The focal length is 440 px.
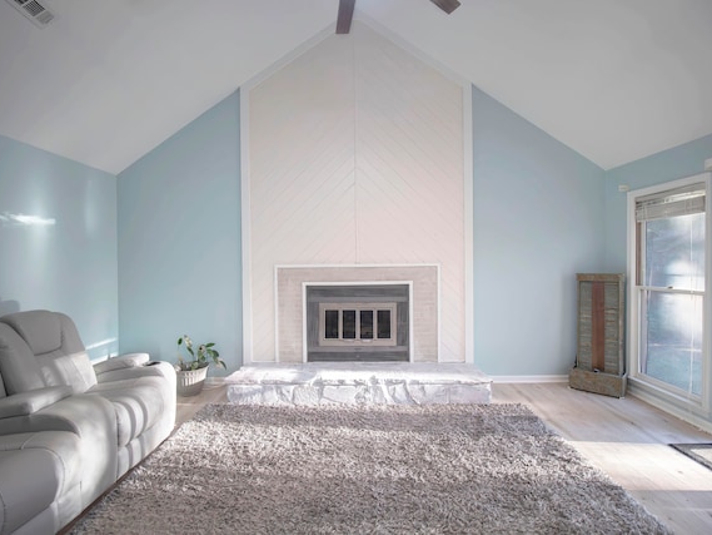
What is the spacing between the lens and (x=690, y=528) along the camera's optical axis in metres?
2.16

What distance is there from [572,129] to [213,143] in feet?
11.9

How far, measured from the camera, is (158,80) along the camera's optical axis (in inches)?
148

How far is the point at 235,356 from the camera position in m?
4.65

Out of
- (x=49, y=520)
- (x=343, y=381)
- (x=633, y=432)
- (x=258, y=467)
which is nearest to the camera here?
(x=49, y=520)

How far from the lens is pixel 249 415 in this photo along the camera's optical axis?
3654 mm

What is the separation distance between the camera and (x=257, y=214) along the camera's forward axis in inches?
183

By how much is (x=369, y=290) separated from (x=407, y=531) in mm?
2732

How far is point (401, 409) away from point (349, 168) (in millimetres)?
2438

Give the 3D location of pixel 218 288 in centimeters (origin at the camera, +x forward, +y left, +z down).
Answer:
(466, 146, 23)

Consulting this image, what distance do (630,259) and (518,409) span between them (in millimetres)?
1857

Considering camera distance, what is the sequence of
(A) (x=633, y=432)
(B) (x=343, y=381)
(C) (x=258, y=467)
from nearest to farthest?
(C) (x=258, y=467) < (A) (x=633, y=432) < (B) (x=343, y=381)

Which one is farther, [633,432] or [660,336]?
[660,336]

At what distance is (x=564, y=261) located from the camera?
15.1 feet

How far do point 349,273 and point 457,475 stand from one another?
2419 mm

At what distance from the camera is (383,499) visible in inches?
92.9

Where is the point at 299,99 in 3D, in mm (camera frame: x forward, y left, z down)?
(4611, 593, -1761)

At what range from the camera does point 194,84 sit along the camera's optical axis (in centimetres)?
412

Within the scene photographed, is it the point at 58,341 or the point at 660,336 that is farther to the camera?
the point at 660,336

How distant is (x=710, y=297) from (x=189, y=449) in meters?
3.94

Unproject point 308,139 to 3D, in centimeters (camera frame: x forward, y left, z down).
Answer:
(461, 50, -134)

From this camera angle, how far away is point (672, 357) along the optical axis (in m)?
3.84
